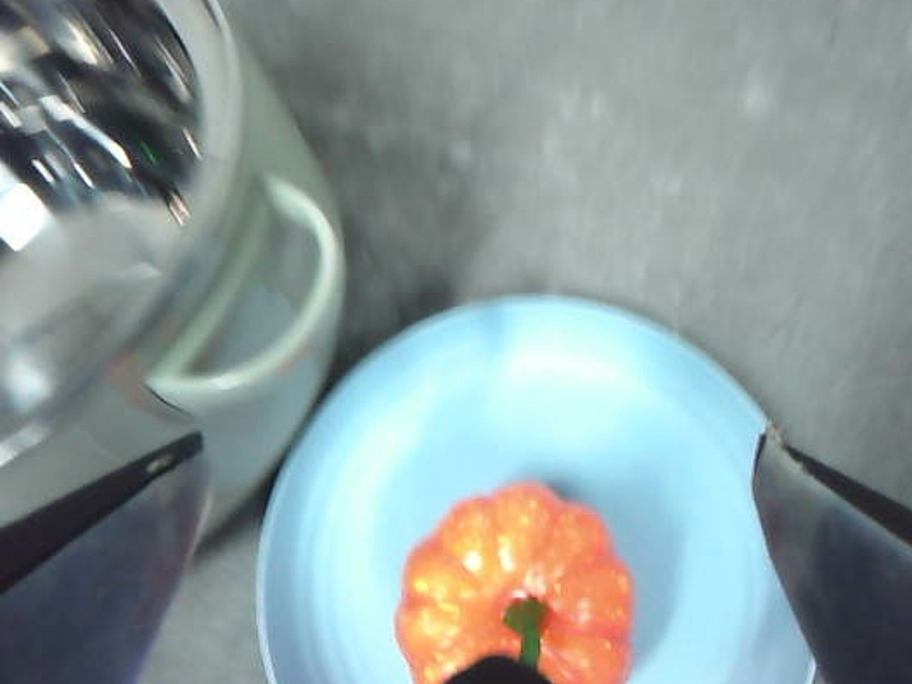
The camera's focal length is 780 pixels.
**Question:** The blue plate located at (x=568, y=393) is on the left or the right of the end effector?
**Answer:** Right.

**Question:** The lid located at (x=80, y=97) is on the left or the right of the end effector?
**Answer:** Left.

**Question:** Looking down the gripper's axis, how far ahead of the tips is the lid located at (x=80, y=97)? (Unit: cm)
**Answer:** Roughly 22.8 centimeters.

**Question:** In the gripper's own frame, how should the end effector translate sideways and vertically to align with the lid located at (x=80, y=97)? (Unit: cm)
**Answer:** 17.1 centimeters to the left, 3.4 centimeters up.

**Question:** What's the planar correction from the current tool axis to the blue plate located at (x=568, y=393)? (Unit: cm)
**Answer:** 3.6 centimeters to the right, 8.0 centimeters down.

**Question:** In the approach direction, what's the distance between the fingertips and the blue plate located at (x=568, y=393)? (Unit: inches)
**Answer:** Roughly 6.8 inches.

